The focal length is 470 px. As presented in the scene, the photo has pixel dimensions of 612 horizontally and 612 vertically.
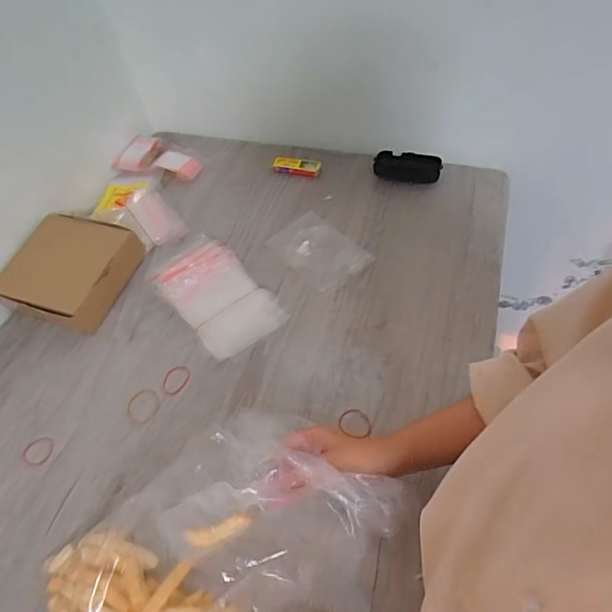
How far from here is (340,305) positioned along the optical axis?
65.0cm

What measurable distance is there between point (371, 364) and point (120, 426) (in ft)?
1.057

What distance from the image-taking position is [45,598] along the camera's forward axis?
0.467 meters

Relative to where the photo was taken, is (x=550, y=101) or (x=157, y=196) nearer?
(x=550, y=101)

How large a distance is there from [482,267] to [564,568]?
537mm

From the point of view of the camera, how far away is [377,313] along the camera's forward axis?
64.7 cm

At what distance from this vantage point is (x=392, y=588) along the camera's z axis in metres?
0.454

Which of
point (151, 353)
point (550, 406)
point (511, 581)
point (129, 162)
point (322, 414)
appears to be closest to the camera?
point (511, 581)

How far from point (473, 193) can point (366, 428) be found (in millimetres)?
445

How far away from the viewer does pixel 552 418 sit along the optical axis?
0.268m

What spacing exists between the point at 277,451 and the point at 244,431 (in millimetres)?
45

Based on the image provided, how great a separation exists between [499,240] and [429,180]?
15.9 centimetres

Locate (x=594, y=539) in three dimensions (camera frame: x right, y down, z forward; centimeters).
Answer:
(12.7, 10.3, 20.6)

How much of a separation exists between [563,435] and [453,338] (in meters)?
0.384

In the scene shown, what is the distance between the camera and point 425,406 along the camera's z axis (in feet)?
1.882

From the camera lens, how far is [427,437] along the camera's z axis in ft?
1.435

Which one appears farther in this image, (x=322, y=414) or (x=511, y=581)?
(x=322, y=414)

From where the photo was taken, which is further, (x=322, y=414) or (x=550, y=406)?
(x=322, y=414)

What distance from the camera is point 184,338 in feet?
2.097

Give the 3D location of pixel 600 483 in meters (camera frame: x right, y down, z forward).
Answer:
(0.134, 0.081, 0.213)

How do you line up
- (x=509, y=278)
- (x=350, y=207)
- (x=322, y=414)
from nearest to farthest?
(x=322, y=414), (x=350, y=207), (x=509, y=278)

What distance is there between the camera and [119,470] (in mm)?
538

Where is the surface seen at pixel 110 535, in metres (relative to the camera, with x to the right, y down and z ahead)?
(-0.204, 0.238, 0.486)
